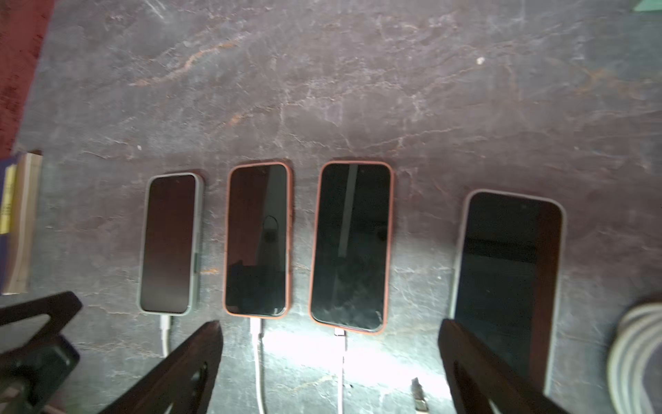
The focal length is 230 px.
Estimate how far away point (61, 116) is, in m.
0.36
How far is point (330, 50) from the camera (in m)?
0.27
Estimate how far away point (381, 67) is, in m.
0.26
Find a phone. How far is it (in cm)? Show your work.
Position in the image: (355, 190)
Edges: (313, 243), (389, 248)
Size in the image = √((389 − 313)² + (248 − 243)²) = 76 px
True size ≈ 7.5 cm
Depth = focal length × true size / size in the image = 230 × 7.5 / 76 = 22.7 cm
